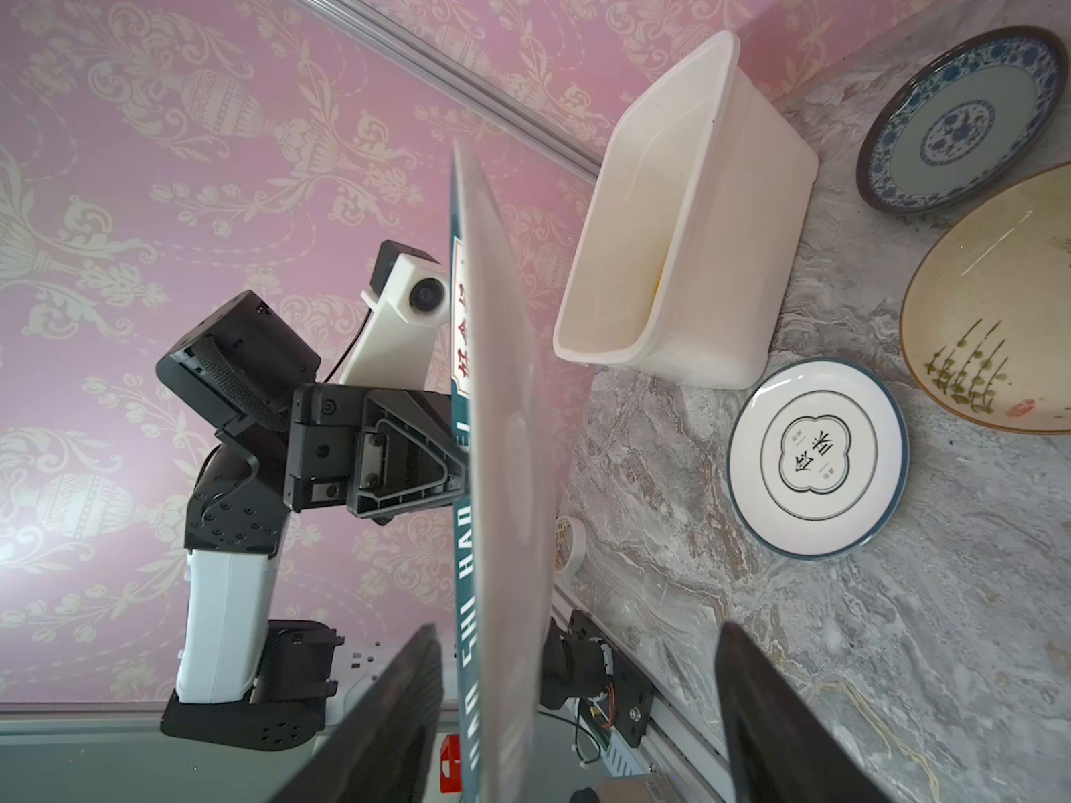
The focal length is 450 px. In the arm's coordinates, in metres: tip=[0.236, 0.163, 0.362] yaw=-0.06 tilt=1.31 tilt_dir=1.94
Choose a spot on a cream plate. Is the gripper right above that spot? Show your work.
Cream plate: at (1060, 322)
Spot straight below the gripper: (574, 650)
Offset right in the image ~ 0.080 m
Offset up in the image ~ 0.203 m
Image right, in the arm's axes = (cos(yaw), sin(yaw)) = (cos(-0.06), sin(-0.06)) = (0.998, -0.060)
Image up, in the arm's axes = (-sin(yaw), cos(yaw)) = (0.060, 0.998)
Move = offset right * image right + offset up * image up = 0.080 * (0.998, -0.060) + 0.203 * (0.060, 0.998) = (0.092, 0.198) m
Goal = tip + move = (0.236, 0.163) + (0.092, 0.198) = (0.328, 0.361) m
Length of the move = sqrt(0.092**2 + 0.198**2) = 0.218 m
Lined up (within 0.02 m)? 0.218 >= 0.02, so no
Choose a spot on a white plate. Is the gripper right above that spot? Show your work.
White plate: at (819, 453)
Spot straight below the gripper: (574, 650)
Offset right in the image ~ -0.105 m, after correcting for the viewing angle (in raw pixels, the point is right of the landing spot)
Offset up in the image ~ 0.193 m
Image right, in the arm's axes = (cos(yaw), sin(yaw)) = (cos(-0.06), sin(-0.06)) = (0.998, -0.060)
Image up, in the arm's axes = (-sin(yaw), cos(yaw)) = (0.060, 0.998)
Move = offset right * image right + offset up * image up = -0.105 * (0.998, -0.060) + 0.193 * (0.060, 0.998) = (-0.093, 0.199) m
Goal = tip + move = (0.236, 0.163) + (-0.093, 0.199) = (0.143, 0.362) m
Length of the move = sqrt((-0.093)**2 + 0.199**2) = 0.220 m
Lined up (within 0.02 m)? 0.220 >= 0.02, so no
